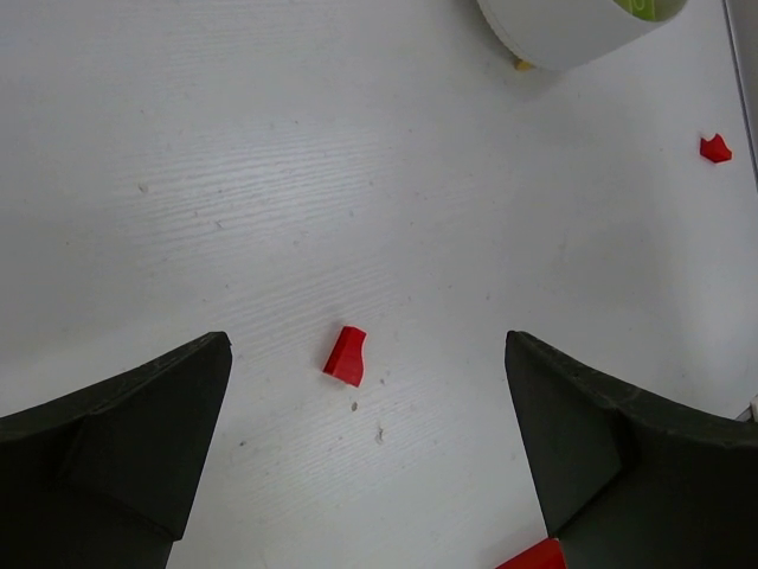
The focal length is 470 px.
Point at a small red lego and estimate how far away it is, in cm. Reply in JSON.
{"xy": [344, 366], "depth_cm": 27.5}
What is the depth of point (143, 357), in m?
0.238
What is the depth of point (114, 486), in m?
0.087
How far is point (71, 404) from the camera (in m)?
0.088
